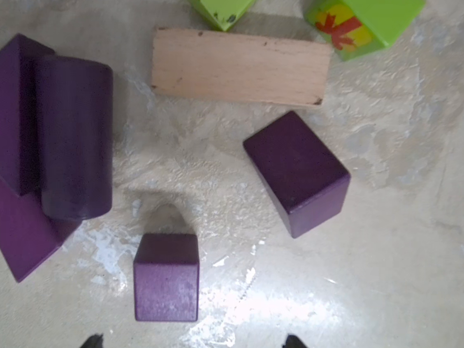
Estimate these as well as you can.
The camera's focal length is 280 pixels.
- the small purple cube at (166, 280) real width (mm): 29
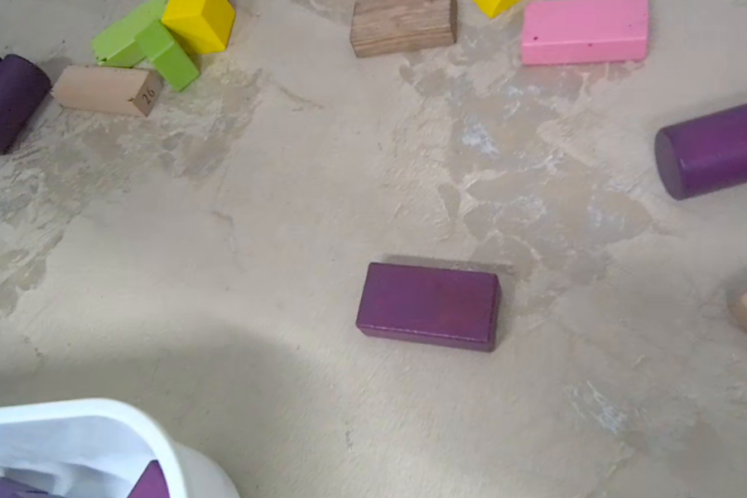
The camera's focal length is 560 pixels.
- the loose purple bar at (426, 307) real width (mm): 34
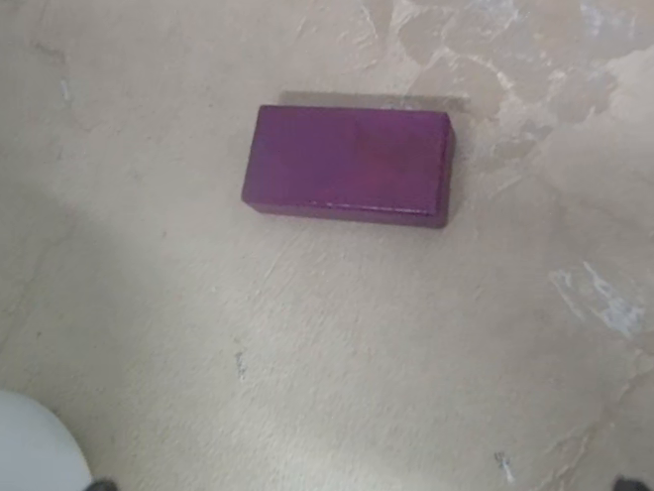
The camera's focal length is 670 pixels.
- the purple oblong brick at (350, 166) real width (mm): 31
